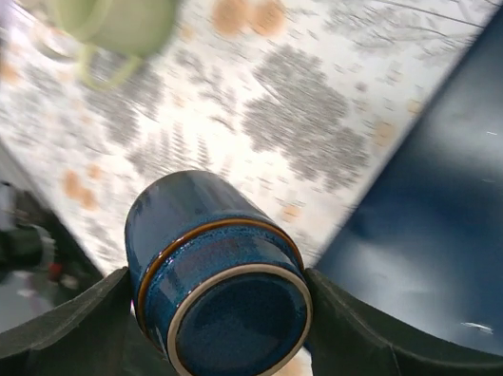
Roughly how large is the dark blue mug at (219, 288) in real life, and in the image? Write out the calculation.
Real span ≈ 8.9 cm
Opposite edges: (138, 196), (285, 363)
Span in the image = √((285 − 138)² + (363 − 196)²) = 222 px
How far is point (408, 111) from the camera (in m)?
0.261
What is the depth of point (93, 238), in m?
0.489
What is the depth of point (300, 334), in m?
0.127
